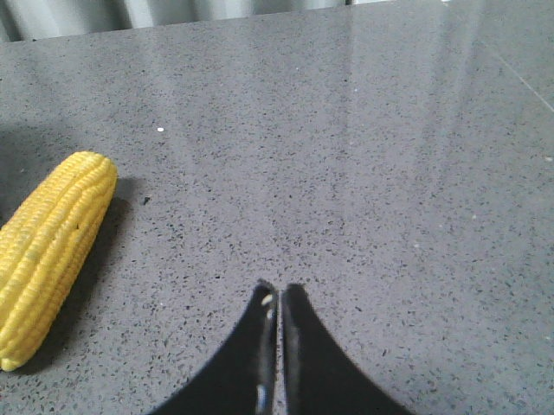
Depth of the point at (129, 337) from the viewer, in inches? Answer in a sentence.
In camera coordinates, the point at (129, 337) has a depth of 9.6in.

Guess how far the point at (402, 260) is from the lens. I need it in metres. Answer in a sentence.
Looking through the camera, the point at (402, 260) is about 0.271m away.

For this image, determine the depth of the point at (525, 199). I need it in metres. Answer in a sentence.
Relative to the camera, the point at (525, 199) sits at a depth of 0.303m.

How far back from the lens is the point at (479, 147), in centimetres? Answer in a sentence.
From the viewpoint of this photo, the point at (479, 147) is 34.9cm away.

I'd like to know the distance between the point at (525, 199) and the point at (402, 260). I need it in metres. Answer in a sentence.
As the crow flies, the point at (525, 199) to the point at (402, 260) is 0.108m.

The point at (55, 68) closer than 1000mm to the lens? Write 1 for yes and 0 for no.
1

